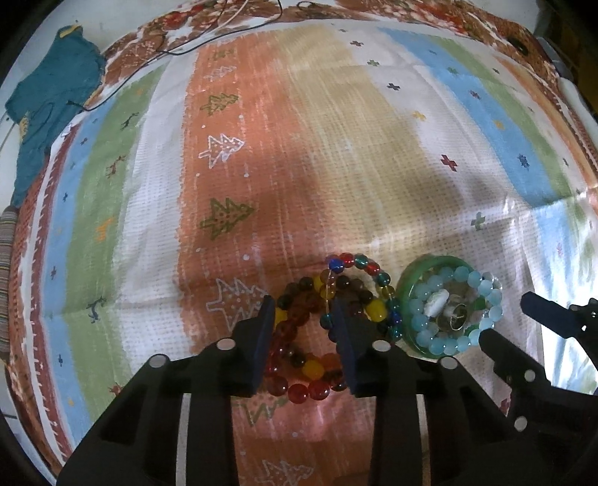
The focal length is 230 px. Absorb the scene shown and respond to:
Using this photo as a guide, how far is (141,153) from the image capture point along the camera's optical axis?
0.19 metres

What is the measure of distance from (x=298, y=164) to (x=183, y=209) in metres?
0.10

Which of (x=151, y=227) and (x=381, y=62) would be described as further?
(x=381, y=62)

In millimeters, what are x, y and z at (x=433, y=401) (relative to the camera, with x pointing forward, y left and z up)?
(55, -44, -52)

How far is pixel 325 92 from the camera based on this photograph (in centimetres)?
19.2

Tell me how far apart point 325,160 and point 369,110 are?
77mm

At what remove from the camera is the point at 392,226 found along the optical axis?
14.8 cm

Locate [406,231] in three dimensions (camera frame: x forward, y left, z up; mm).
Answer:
(147, -71, 11)

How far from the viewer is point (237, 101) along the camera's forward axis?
0.19 m

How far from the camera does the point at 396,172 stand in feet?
0.53

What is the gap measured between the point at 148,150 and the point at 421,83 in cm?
31.9

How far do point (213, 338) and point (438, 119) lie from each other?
0.28 meters

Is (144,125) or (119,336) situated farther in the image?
(144,125)

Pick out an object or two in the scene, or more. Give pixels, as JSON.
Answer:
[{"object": "teal garment", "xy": [52, 97]}, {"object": "green bangle", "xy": [407, 277]}, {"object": "thin black cable", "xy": [185, 43]}, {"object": "light-blue bead bracelet", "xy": [475, 284]}]

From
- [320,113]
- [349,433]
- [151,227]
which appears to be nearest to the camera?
[349,433]

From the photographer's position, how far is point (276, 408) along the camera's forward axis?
0.12 meters

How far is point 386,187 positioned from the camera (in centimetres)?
15.8

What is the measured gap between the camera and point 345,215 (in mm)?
154
